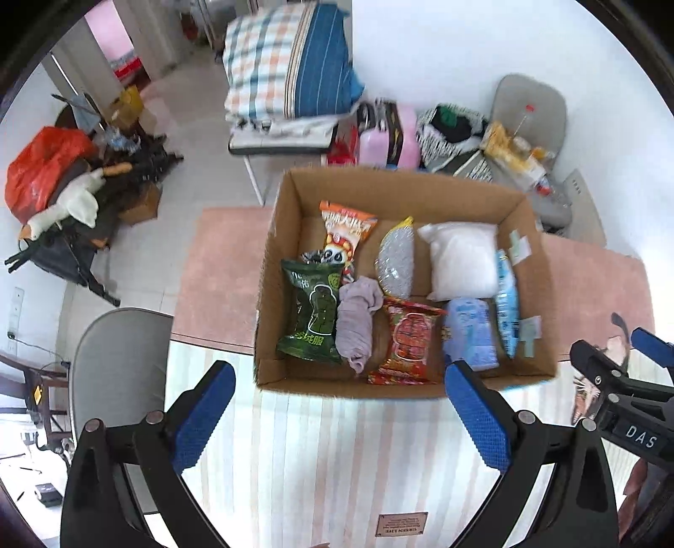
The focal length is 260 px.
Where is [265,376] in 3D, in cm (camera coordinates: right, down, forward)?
(-7.3, 9.0, 23.9)

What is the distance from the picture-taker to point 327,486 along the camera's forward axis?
275 millimetres

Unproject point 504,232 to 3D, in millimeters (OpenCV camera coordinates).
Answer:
(262, -84, 343)

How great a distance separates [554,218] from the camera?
0.729 metres

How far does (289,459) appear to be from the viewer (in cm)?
28.9

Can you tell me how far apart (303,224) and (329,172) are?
108 millimetres

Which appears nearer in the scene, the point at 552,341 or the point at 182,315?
the point at 552,341

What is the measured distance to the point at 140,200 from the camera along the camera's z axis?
1199 millimetres

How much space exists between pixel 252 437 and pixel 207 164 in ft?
5.447

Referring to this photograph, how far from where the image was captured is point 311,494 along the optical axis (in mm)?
271

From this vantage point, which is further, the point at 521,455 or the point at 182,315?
the point at 182,315

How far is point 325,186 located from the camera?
31.9 cm

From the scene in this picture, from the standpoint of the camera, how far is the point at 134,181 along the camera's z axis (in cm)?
114.5

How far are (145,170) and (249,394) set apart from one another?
5.342 ft

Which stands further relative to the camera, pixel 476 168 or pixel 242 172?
pixel 242 172

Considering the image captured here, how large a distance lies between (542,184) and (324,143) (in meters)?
0.875

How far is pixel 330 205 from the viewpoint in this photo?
346 millimetres
